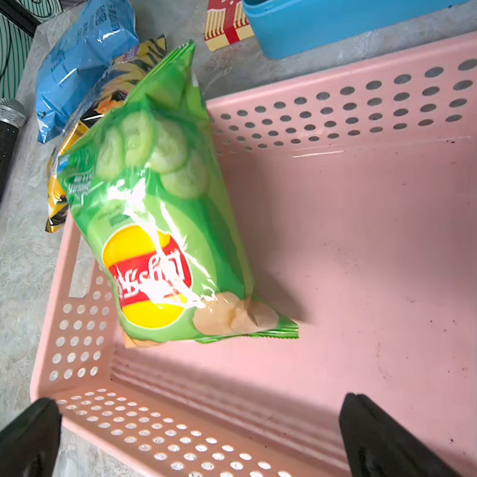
The light blue chip bag near x=100, y=37 left or right of gripper?
left

Where is the light blue chip bag near x=100, y=37 relative to the basket near x=400, y=166 in the image, left or right?
left

Moving the light blue chip bag near x=100, y=37 toward the basket near x=400, y=166: up or down, as seen in the picture?
down

Seen from the camera, does the light blue chip bag near x=100, y=37 appear farther or closer than the basket near x=400, y=166?
farther

